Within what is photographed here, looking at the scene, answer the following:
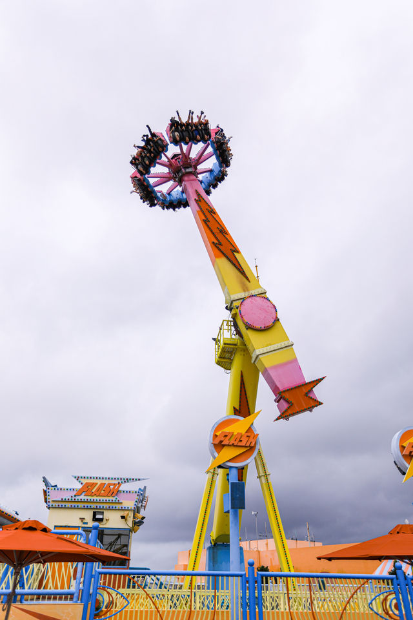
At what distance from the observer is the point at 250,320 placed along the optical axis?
55.0 feet

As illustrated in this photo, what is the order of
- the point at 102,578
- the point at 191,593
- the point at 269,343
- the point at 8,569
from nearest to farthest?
the point at 191,593 → the point at 8,569 → the point at 102,578 → the point at 269,343

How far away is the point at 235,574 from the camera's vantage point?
24.4ft

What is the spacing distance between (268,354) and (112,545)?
449 inches

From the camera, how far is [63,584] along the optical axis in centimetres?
1245

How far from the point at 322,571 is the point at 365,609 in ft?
80.1

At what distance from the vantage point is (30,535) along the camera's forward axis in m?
6.51

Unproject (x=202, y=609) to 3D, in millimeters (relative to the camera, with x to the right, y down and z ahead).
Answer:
(-66, 5569, 8016)

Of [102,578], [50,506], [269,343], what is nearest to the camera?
[102,578]

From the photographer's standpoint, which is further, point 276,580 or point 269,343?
point 269,343

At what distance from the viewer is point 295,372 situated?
15.8m

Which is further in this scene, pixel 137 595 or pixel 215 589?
pixel 137 595

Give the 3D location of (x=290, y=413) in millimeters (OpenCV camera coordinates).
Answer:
(2929, 3603, 15008)

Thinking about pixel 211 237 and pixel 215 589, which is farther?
pixel 211 237

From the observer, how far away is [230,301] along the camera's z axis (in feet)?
58.0

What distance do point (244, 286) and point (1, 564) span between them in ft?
40.0

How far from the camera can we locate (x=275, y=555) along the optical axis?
3581cm

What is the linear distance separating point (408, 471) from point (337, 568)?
18.0 metres

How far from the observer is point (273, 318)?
17.0 meters

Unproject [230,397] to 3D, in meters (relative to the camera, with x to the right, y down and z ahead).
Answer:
(0.99, 3.69, 18.22)

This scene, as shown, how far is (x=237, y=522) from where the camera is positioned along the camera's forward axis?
12.0 meters

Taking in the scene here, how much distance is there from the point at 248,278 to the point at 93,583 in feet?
42.3

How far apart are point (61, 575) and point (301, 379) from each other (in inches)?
377
